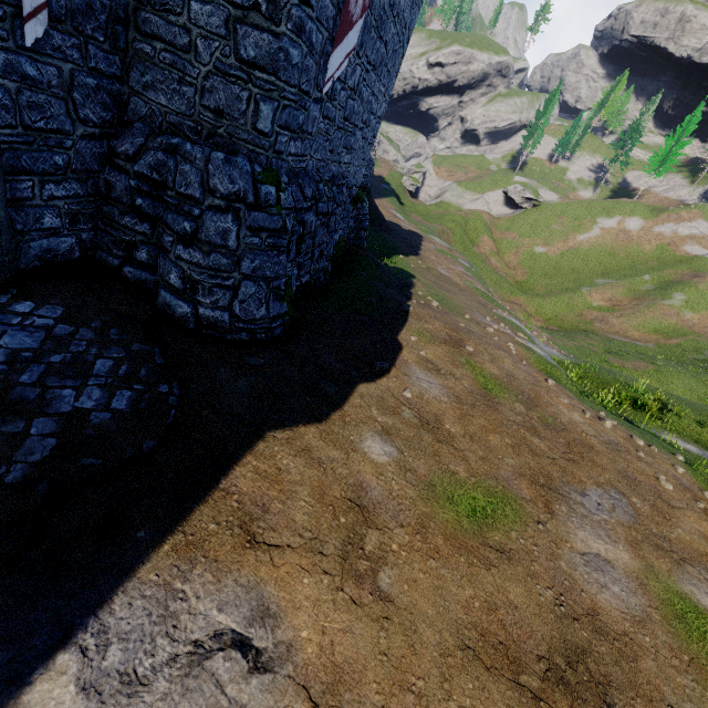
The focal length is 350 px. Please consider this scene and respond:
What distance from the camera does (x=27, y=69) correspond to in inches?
186

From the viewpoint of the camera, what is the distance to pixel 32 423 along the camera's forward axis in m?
3.84

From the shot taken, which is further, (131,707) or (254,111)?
(254,111)

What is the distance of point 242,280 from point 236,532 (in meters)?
4.08

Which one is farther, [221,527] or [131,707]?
[221,527]

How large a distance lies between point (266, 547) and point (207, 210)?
5.05m

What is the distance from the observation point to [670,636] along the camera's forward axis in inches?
182

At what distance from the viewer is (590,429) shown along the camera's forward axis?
871cm

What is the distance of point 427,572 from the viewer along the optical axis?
13.5 ft

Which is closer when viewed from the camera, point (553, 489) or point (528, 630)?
point (528, 630)

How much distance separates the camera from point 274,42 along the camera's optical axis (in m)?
5.45

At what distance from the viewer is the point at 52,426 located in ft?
12.8

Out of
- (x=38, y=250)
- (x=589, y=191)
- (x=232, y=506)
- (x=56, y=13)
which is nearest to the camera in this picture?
(x=232, y=506)

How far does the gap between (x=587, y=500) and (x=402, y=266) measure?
56.5ft

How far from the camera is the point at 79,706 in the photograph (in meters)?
2.34

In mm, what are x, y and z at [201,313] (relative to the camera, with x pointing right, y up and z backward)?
(-2628, 698, -6117)

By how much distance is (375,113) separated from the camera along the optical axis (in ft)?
40.1

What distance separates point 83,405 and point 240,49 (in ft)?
18.8

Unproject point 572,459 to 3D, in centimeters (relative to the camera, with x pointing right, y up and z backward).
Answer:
(451, -218, -730)

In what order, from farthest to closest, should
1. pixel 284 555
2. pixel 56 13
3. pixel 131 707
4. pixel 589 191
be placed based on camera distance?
pixel 589 191 > pixel 56 13 > pixel 284 555 > pixel 131 707

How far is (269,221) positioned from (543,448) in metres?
6.93

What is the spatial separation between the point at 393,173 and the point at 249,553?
77.3 metres

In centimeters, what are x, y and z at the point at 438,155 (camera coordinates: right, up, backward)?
(1893, 4442, -7919)
